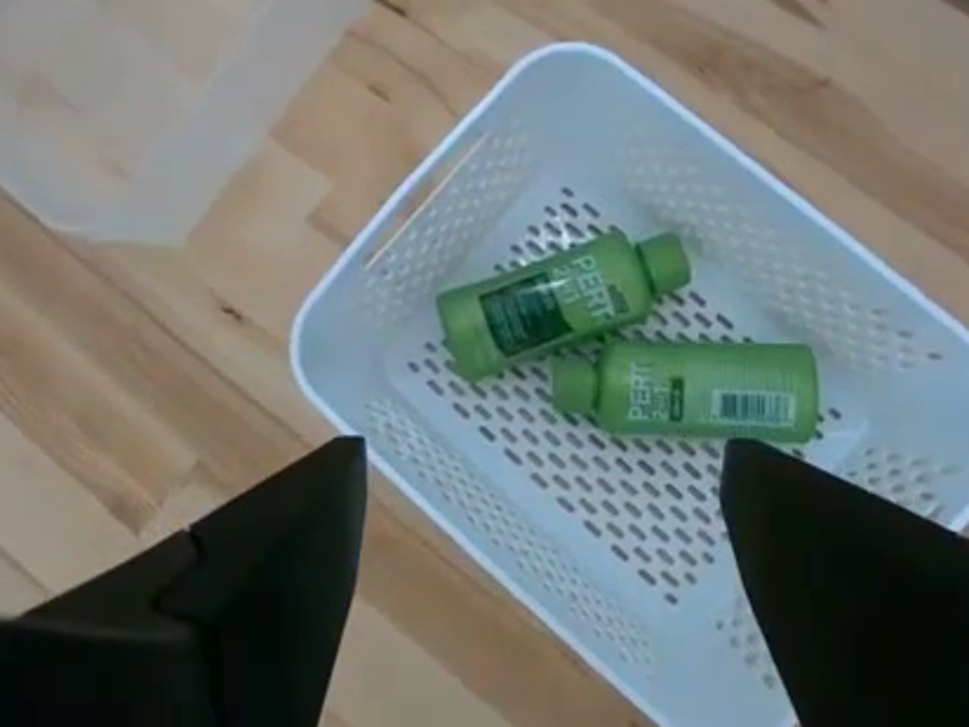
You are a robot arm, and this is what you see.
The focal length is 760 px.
What would you say the width of the bottle @ (584, 290) is?
Somewhere near 0.033 m.
How distant is the white basket @ (579, 509) from the bottle @ (584, 290)?
Roughly 0.090 m.
I'd like the real length of the bottle @ (584, 290), please.
0.099 m or so.
Can you tell how far the white basket @ (579, 509) is from the camera?
About 0.310 m from the camera.
